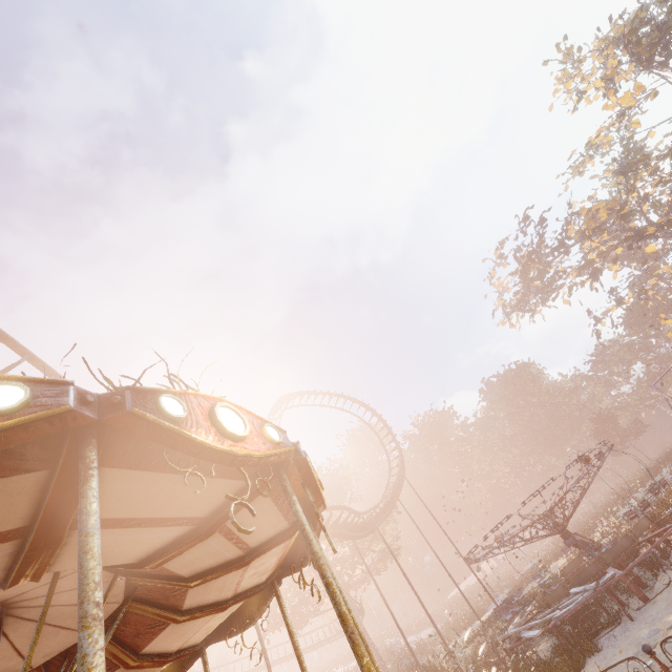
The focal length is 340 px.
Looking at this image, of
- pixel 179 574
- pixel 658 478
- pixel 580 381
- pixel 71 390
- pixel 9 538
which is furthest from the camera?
pixel 580 381

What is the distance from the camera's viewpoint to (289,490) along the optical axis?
3.43m

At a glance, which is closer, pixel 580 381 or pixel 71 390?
pixel 71 390

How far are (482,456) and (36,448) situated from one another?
8702 centimetres

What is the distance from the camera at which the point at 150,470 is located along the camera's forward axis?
105 inches

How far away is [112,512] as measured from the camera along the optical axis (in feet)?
8.90

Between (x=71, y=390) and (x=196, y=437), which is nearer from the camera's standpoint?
(x=71, y=390)

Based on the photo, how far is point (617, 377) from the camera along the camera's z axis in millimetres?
68250

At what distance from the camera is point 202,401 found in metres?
2.92

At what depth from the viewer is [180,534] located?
3402 millimetres

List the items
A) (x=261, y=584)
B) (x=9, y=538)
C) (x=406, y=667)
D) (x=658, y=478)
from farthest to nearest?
(x=658, y=478) > (x=406, y=667) > (x=261, y=584) > (x=9, y=538)

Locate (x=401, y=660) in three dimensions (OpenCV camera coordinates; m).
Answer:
(6.95, 34.43, 35.59)

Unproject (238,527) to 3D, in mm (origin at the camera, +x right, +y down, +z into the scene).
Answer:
(-683, 1348, 2363)

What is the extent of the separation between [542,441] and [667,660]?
214ft

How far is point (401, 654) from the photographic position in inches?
1431

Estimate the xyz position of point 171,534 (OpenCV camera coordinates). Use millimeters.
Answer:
(-1625, 1967, 3322)

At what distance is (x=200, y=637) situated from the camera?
5.75 metres

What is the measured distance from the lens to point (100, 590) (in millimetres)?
1604

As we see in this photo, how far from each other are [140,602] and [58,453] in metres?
3.82

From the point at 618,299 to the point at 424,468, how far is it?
55.6m

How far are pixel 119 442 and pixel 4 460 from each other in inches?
23.3

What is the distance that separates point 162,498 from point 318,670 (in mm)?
73219

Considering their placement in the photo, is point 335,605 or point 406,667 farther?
point 406,667
